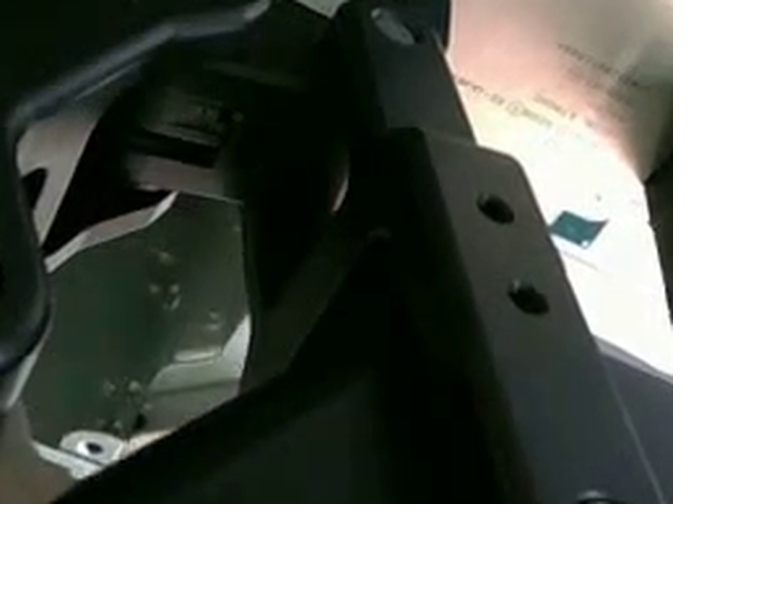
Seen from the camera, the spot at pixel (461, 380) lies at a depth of 7 centimetres.
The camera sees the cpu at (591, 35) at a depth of 14 centimetres.
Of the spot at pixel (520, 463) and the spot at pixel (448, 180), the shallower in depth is the spot at pixel (520, 463).
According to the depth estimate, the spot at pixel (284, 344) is 10 centimetres from the camera.
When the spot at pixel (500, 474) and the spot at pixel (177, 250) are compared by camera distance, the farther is the spot at pixel (177, 250).
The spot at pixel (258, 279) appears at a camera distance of 11 centimetres.
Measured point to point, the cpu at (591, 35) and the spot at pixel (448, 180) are 6 centimetres apart.
